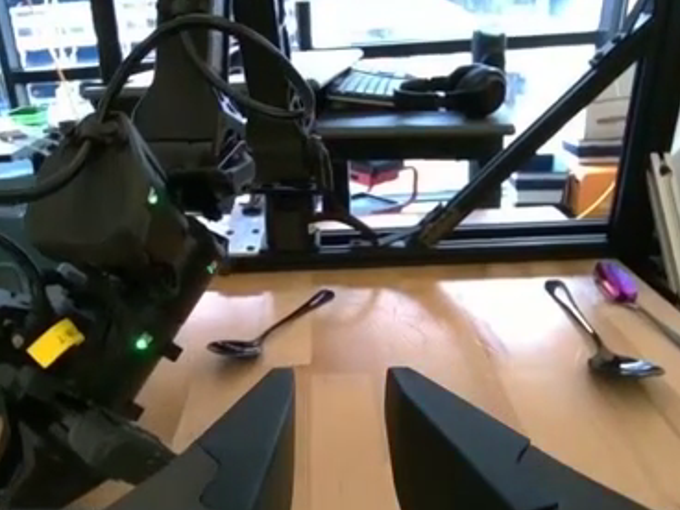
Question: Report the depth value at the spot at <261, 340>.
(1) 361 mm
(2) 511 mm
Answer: (2)

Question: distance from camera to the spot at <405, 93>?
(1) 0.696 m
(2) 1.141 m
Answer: (2)

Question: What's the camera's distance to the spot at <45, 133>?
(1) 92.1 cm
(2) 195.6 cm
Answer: (2)

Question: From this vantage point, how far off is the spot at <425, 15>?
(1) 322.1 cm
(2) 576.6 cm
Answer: (1)

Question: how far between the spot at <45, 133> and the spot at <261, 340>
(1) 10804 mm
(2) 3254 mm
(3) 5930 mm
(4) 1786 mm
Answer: (4)

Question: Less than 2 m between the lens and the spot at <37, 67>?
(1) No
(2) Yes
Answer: (1)

